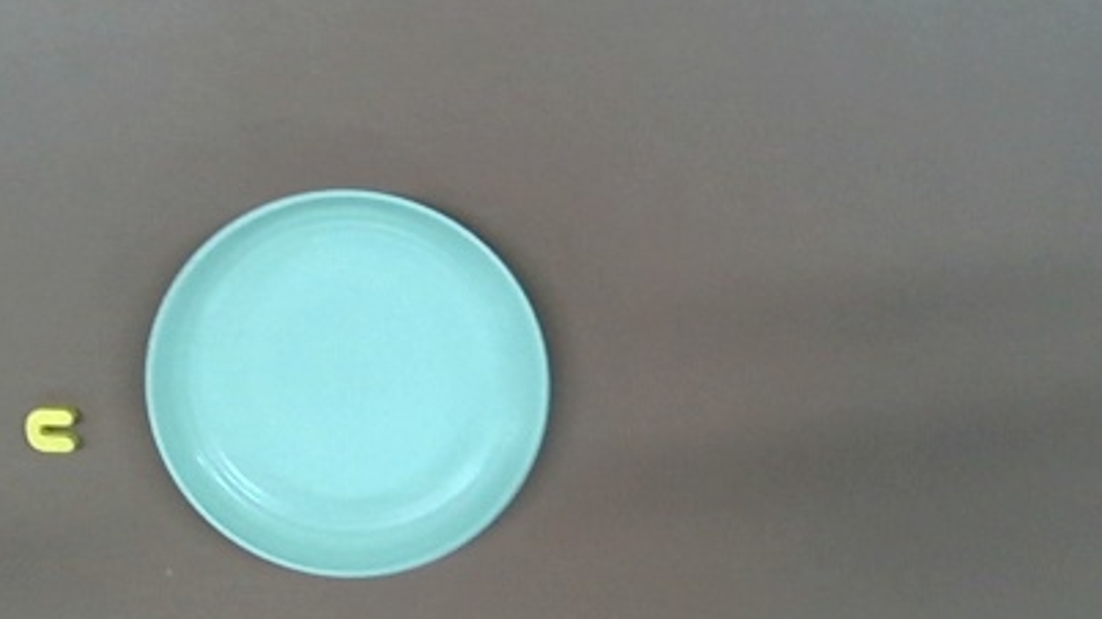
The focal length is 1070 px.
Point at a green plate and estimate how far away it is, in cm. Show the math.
Position in the image: (346, 382)
Opposite edges: (146, 383), (552, 383)
Apparent span = 552 − 146 = 406 px
Actual span ≈ 20.1 cm
Depth = focal length × actual span ÷ apparent span = 1070 × 20.1 ÷ 406 = 53.0 cm
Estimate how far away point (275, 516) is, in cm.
55.7
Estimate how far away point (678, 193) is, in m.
0.528
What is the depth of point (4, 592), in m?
0.581
